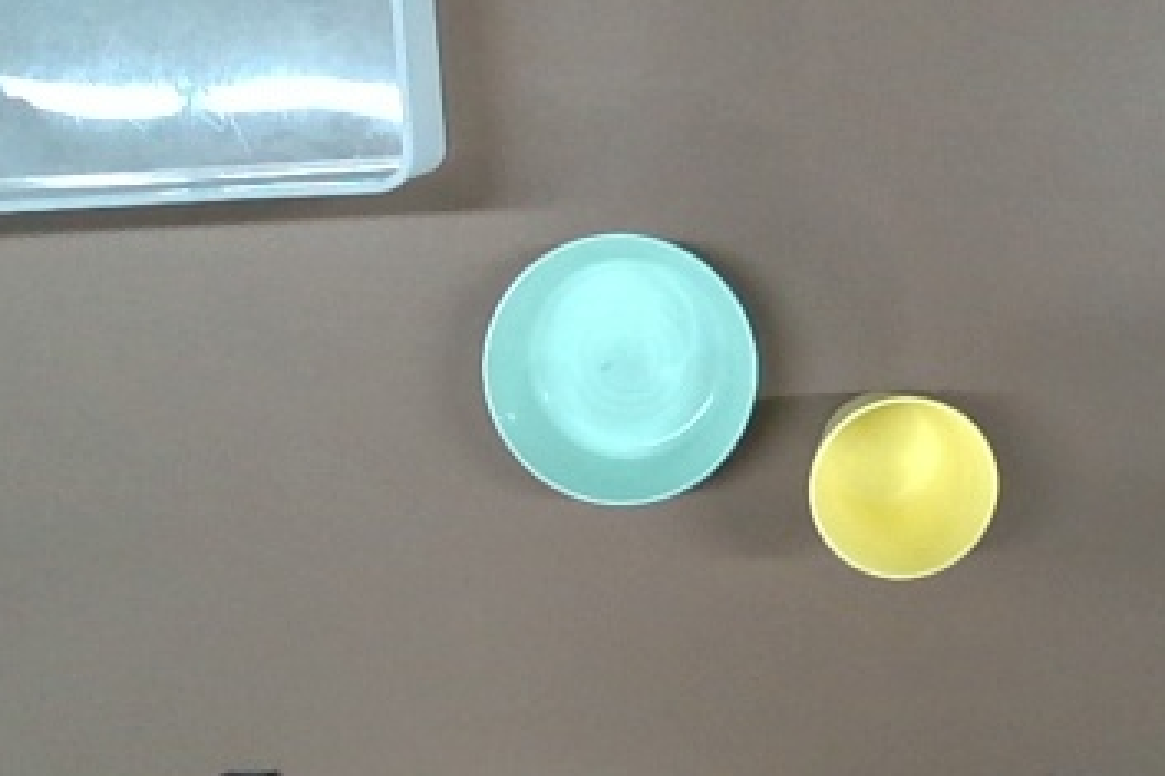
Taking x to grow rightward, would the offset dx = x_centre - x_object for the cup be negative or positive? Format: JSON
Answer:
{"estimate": "negative"}
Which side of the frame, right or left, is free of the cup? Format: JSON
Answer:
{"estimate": "left"}
